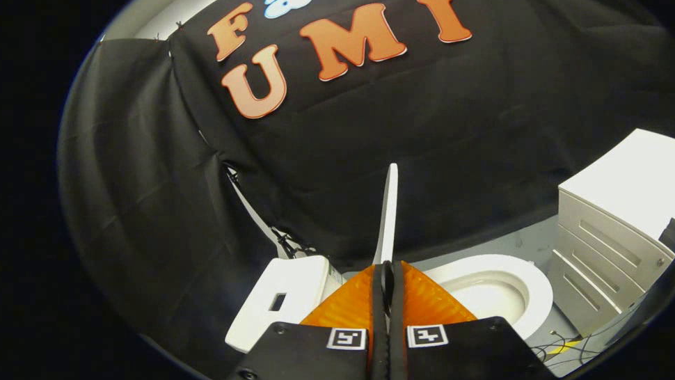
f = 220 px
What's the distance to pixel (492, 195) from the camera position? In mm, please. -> Maybe 1095 mm.
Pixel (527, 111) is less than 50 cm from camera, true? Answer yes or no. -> No.
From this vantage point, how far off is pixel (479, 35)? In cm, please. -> I'd estimate 64.6 cm.
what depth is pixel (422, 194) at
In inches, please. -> About 46.8 in.
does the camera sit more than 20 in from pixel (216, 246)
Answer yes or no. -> Yes.
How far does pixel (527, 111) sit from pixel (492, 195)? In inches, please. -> Approximately 24.0 in.
